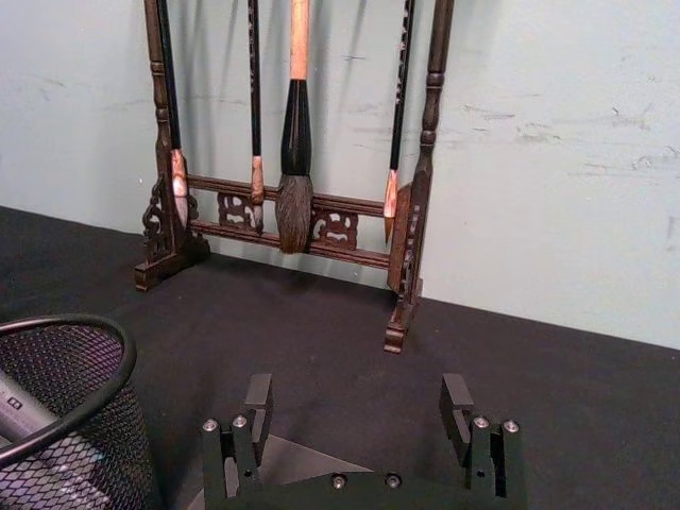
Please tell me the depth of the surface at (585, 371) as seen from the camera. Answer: From the viewpoint of this photo, the surface at (585, 371) is 0.32 m away.
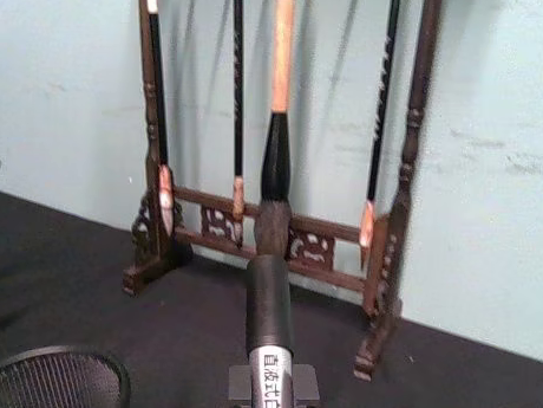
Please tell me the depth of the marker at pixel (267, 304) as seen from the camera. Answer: From the viewpoint of this photo, the marker at pixel (267, 304) is 0.17 m away.
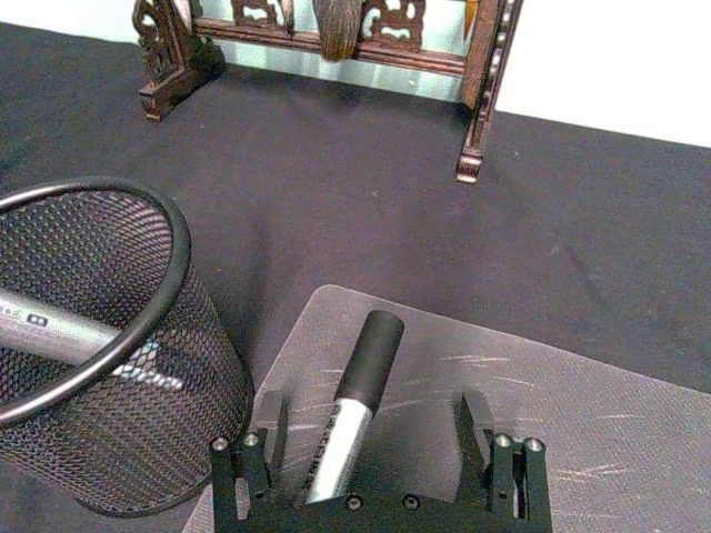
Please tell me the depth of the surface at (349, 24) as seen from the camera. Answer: From the viewpoint of this photo, the surface at (349, 24) is 0.27 m away.
